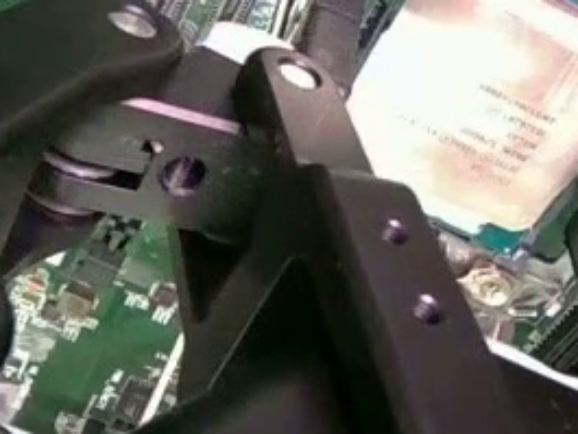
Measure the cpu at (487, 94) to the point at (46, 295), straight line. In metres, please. 0.111
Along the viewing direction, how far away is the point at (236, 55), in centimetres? 11.9
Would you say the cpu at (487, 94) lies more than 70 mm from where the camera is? yes
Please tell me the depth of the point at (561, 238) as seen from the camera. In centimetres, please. 16.8
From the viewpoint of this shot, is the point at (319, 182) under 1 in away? no
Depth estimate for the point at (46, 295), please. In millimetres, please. 204
